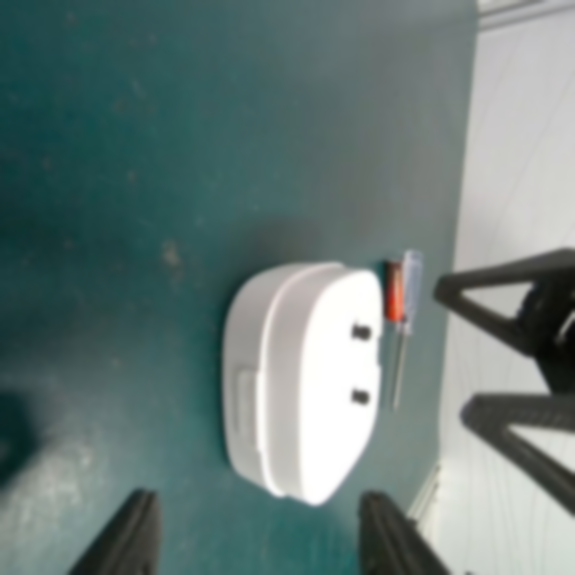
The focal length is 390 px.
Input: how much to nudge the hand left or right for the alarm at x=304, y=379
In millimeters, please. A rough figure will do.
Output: 15 mm to the right
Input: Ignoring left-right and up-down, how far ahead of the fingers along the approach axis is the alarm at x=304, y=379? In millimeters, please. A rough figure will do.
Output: 48 mm
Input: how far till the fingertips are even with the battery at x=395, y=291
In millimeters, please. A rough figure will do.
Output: 228 mm
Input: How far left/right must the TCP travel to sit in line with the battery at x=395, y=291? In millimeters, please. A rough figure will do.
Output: 112 mm to the right
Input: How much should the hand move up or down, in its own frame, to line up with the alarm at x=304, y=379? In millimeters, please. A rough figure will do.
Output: 1 mm up
